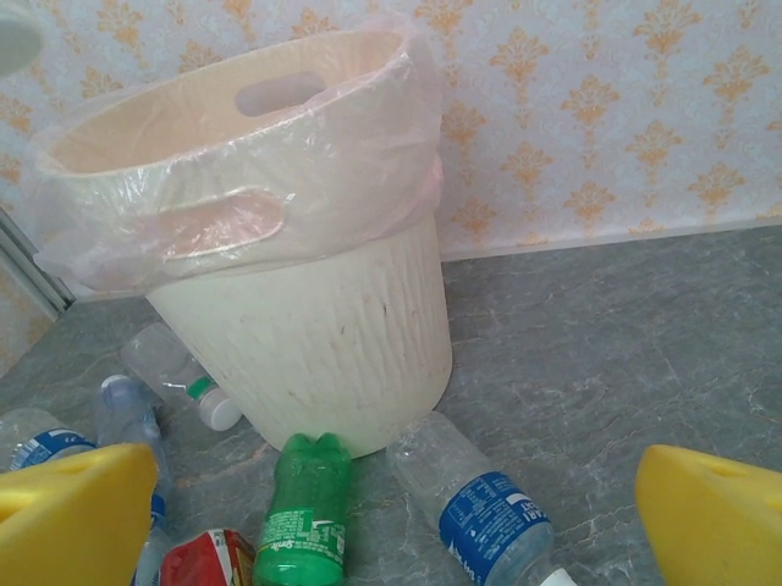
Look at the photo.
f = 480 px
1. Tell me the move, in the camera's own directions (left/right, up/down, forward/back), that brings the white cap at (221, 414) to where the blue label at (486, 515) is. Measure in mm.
229 millimetres right, then 17 millimetres down, then 175 millimetres back
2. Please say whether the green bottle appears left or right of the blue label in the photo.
left
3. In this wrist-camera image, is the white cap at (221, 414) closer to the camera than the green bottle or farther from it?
farther
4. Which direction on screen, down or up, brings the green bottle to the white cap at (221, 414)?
up
